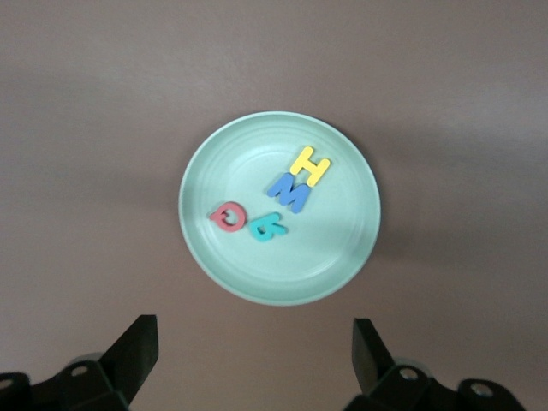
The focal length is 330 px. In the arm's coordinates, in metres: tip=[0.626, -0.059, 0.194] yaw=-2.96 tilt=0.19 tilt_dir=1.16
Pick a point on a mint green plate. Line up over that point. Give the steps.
Mint green plate: at (294, 269)
Where the gripper would land: (286, 222)
Error right in the image ≈ 0.007 m
Error up in the image ≈ -0.054 m
Image right, in the arm's axes = (cos(yaw), sin(yaw)) = (cos(-2.96), sin(-2.96)) = (-0.984, -0.181)
Image up, in the arm's axes = (-sin(yaw), cos(yaw)) = (0.181, -0.984)
Move = error right × image right + error up × image up = 0.007 × (-0.984, -0.181) + (-0.054) × (0.181, -0.984) = (-0.017, 0.052) m
New position = tip + move = (0.626, -0.059) + (-0.017, 0.052) = (0.609, -0.007) m
Length of the move = √((-0.017)² + 0.052²) = 0.055 m
Lined up already (within 0.02 m)? 0.055 ≥ 0.02, so no
